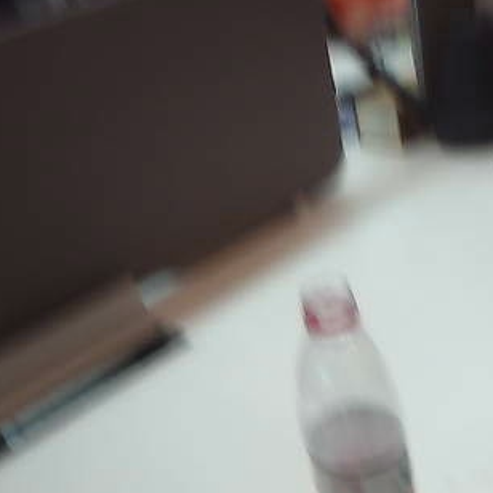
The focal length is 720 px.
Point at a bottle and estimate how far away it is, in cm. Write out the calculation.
Pixel: (354, 434)
Edges: (311, 457), (403, 436)
Apparent size = √((403 − 311)² + (457 − 436)²) = 94 px
Actual size ≈ 5.7 cm
Depth = focal length × actual size / apparent size = 720 × 5.7 / 94 = 43.7 cm
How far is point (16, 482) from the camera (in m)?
0.711
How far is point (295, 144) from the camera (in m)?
1.063
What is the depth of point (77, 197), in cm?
85.5
